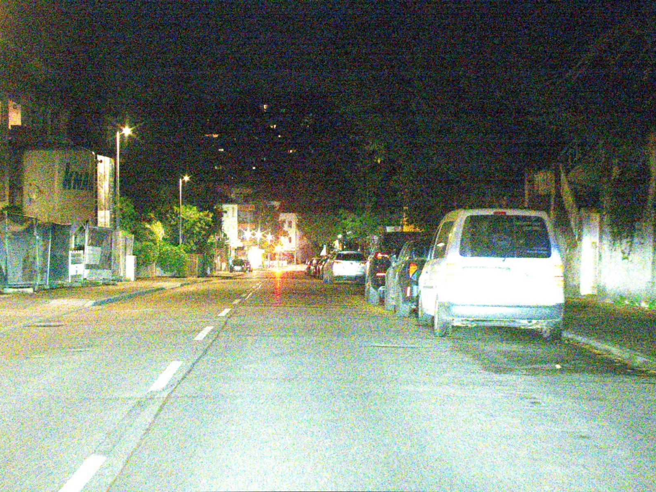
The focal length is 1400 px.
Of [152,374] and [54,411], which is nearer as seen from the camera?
[54,411]

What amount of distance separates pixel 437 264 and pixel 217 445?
12.4 metres

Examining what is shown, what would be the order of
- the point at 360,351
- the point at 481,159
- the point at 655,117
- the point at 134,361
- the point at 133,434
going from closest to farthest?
the point at 133,434 → the point at 134,361 → the point at 360,351 → the point at 655,117 → the point at 481,159

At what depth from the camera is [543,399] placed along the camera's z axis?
39.9 ft

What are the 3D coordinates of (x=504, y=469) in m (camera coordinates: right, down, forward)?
(1.07, 1.35, 8.56)

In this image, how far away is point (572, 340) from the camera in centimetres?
1925

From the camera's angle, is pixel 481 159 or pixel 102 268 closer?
pixel 481 159

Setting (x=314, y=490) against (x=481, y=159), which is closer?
(x=314, y=490)

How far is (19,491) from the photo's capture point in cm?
783

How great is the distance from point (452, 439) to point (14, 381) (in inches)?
206

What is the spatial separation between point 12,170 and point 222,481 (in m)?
55.2

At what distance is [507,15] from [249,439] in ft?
71.6

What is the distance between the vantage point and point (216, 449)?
9260 mm

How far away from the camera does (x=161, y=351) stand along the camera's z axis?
16.2 m

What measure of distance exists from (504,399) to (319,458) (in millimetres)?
3567

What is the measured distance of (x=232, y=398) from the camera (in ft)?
39.0

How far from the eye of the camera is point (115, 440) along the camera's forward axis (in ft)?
31.7

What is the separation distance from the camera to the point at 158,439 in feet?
31.5

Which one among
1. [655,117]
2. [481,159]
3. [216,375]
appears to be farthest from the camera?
[481,159]

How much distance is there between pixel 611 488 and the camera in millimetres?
8069

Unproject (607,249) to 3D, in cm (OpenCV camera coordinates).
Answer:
(585, 8, 2948)

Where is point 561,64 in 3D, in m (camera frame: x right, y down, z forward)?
(4.66, -3.61, 28.09)

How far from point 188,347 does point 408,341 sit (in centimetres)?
301
